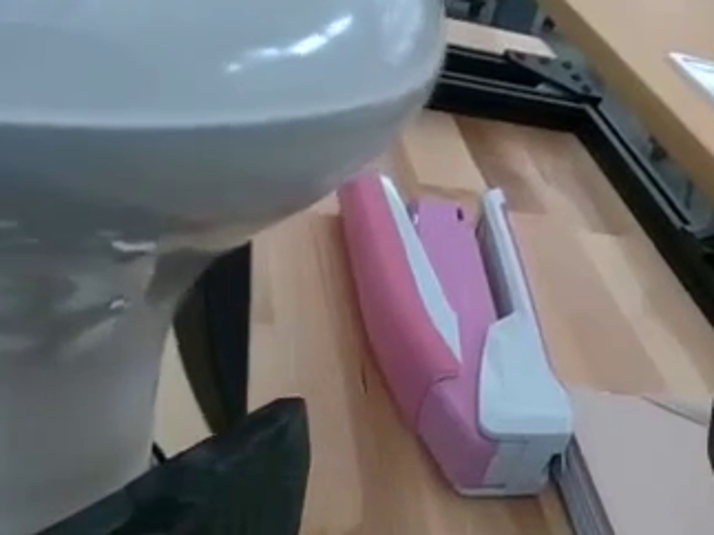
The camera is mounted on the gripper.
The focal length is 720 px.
1. Where along the depth axis is the spot at 399,441, counting from the camera?
Options: 497 mm | 255 mm
255 mm
2. closer to camera: the spot at 102,98 or the spot at 639,496?
Options: the spot at 102,98 | the spot at 639,496
the spot at 102,98
3. Tell me the distance from the viewpoint to the spot at 533,177.
Options: 201 mm | 440 mm
440 mm
4. What's the straight distance from the spot at 186,330 over to the spot at 533,177?
Options: 471 mm | 938 mm | 334 mm | 664 mm
334 mm
5. Guess how far the spot at 637,410 is from the lens.
Options: 192 mm | 276 mm
276 mm
6. The spot at 449,78 is it farther from camera than the spot at 186,330?
Options: No | Yes
Yes
